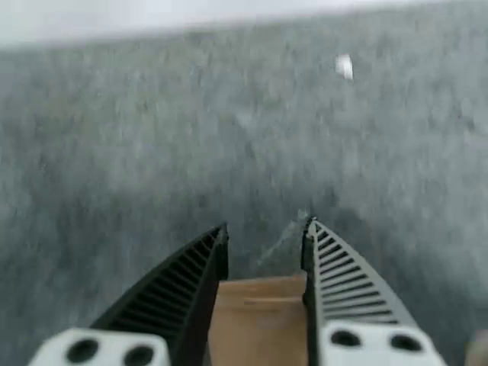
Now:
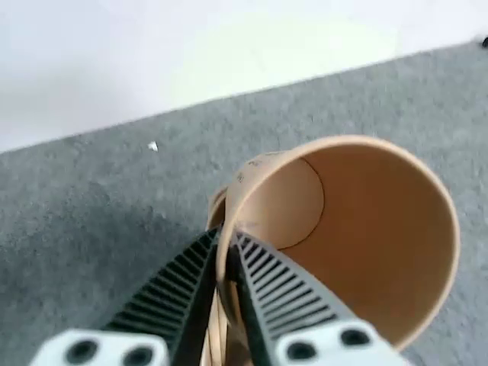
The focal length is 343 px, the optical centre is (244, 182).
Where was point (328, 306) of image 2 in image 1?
on the gripper
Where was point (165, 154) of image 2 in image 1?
[366, 85]
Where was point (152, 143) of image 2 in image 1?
[344, 60]
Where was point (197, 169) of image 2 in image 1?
[431, 127]
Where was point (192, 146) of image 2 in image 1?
[423, 76]
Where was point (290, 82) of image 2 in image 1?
out of view
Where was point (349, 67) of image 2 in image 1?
out of view
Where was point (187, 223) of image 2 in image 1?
[407, 239]
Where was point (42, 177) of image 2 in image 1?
[143, 92]
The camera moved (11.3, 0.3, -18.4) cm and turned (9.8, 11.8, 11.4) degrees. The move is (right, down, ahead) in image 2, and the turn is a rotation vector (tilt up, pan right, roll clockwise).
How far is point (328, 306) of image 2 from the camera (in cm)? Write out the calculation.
Match in image 1: it moves with the camera, so can't triangulate
Estimated depth ≈ 8.7 cm
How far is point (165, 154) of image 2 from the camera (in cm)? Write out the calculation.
Match in image 1: (366, 85)
Lens distortion: small
With the camera's turn undone = (366, 85) rotated by (-9.8, -11.8, -11.4) degrees = (274, 135)
Disparity in x = 274 − 165 = 109 px
Pixels from centre = 274 − 244 = 30 px
Depth = (focal length × move right − pixels from centre × move ahead) ÷ disparity = (343 × 11.3 − 30 × (-18.4)) ÷ 109 = (3875.9 − (-552)) ÷ 109 = 4427.9 ÷ 109 = 40.6 cm
